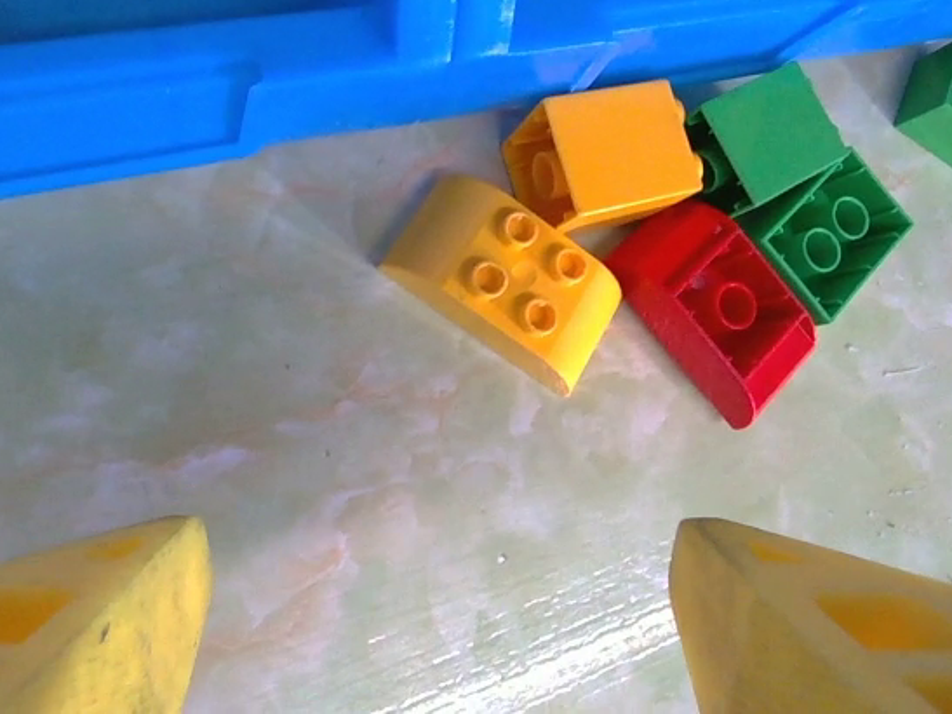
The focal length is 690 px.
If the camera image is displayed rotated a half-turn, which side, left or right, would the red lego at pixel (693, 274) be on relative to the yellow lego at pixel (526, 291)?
left
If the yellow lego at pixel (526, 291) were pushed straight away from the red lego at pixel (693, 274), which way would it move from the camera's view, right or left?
left
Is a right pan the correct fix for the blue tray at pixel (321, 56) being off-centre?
no
